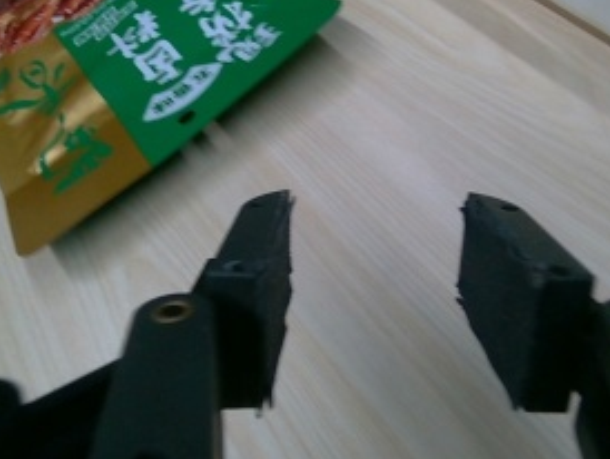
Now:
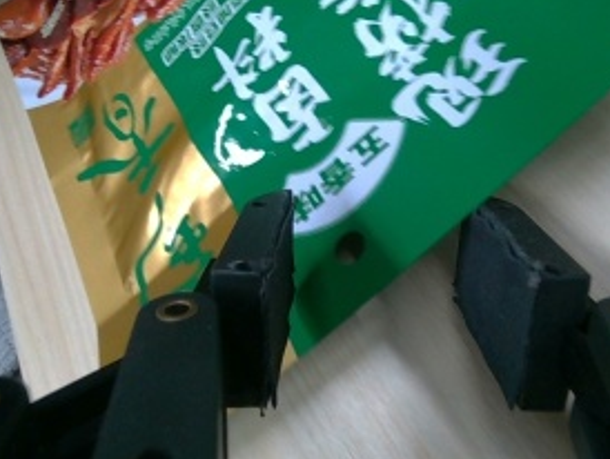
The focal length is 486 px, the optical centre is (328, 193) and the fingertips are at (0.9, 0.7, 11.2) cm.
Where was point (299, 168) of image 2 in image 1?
[160, 91]
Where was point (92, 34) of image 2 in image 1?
[14, 25]
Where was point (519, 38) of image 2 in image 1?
[282, 24]
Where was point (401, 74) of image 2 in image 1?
[224, 44]
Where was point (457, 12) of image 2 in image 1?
[255, 16]
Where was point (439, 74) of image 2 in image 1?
[242, 42]
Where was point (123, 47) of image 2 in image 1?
[41, 34]
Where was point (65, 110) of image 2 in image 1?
out of view
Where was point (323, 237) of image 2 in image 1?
[173, 116]
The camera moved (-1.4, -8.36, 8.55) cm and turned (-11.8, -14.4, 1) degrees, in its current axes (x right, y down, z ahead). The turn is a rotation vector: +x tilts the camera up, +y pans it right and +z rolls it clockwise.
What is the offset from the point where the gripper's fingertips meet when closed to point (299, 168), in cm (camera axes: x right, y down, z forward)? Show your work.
In image 1: (160, 91)
Lens distortion: small
Without the rotation = (160, 91) rotated by (11.8, 14.4, -1) degrees = (280, -9)
Disparity in y = -9 - 168 = -177 px
Pixels from centre = -9 - 193 = -202 px
Depth = (focal length × move down - pixels from centre × move ahead) / disparity = (486 × (-8.36) - (-202) × 8.55) / (-177) = (-4062.96 - (-1727.1)) / (-177) = -2335.86 / (-177) = 13.2 cm
Right of the camera = (x - centre x) × depth / focal length = (299 - 328) × 13.2 / 486 = -0.8 cm
Down from the camera = (y - centre y) × depth / focal length = (168 - 193) × 13.2 / 486 = -0.7 cm
Offset = (right, down, depth) - fingertips = (-0.8, -0.7, 13.2) - (0.9, 0.7, 11.2) = (-1.7, -1.4, 2.0) cm
Between the fingers? no
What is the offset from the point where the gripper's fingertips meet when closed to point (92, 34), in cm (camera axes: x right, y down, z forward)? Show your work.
In image 1: (14, 25)
Lens distortion: small
Without the rotation = (14, 25) rotated by (11.8, 14.4, -1) degrees = (143, -63)
Disparity in y = -63 - 34 = -97 px
Pixels from centre = -63 - 193 = -256 px
Depth = (focal length × move down - pixels from centre × move ahead) / disparity = (486 × (-8.36) - (-256) × 8.55) / (-97) = (-4062.96 - (-2188.8)) / (-97) = -1874.16 / (-97) = 19.3 cm
Right of the camera ≈ -9.5 cm
Down from the camera ≈ -6.4 cm
Offset = (right, down, depth) - fingertips = (-9.5, -6.4, 19.3) - (0.9, 0.7, 11.2) = (-10.4, -7.1, 8.1) cm
Between the fingers? no
